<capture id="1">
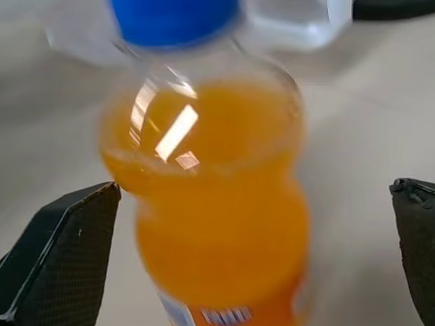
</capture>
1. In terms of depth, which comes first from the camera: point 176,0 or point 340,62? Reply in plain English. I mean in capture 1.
Point 176,0 is nearer.
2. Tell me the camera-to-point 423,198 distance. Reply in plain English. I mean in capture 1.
It's about 85 millimetres away.
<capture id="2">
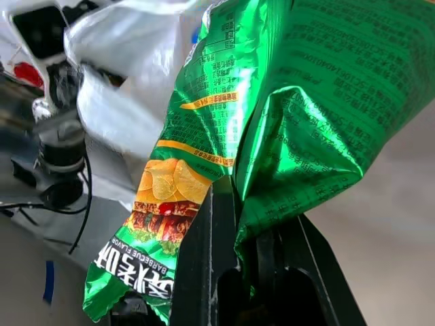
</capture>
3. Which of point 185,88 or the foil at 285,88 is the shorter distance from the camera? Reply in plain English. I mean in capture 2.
Should be the foil at 285,88.
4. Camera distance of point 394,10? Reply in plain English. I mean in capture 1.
It's 316 millimetres away.
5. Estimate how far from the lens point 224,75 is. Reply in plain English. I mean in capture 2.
The camera is 112 millimetres from point 224,75.
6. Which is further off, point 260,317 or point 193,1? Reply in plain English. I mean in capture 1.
I'd go with point 260,317.
